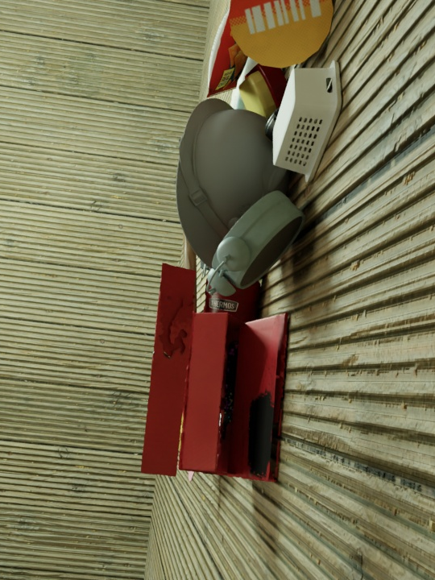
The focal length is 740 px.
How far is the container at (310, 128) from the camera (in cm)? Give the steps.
Edges: (333, 60), (297, 173)
True span across the line of sight ~ 13.7 cm
Span in the image = sqrt((333 - 297)**2 + (173 - 60)**2) = 119 px
Depth = focal length * true span / span in the image = 740 * 13.7 / 119 = 85.2 cm
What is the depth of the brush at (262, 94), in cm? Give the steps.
Edges: (280, 68), (264, 117)
True span across the line of sight ~ 7.6 cm
Span in the image = sqrt((280 - 264)**2 + (117 - 68)**2) = 52 px
Depth = focal length * true span / span in the image = 740 * 7.6 / 52 = 108.2 cm
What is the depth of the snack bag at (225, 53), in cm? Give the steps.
Edges: (229, 0), (224, 91)
True span across the line of sight ~ 13.2 cm
Span in the image = sqrt((229 - 224)**2 + (91 - 0)**2) = 91 px
Depth = focal length * true span / span in the image = 740 * 13.2 / 91 = 107.3 cm
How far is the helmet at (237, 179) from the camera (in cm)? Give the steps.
Edges: (209, 98), (207, 264)
True span across the line of sight ~ 22.6 cm
Span in the image = sqrt((209 - 207)**2 + (264 - 98)**2) = 166 px
Depth = focal length * true span / span in the image = 740 * 22.6 / 166 = 100.7 cm
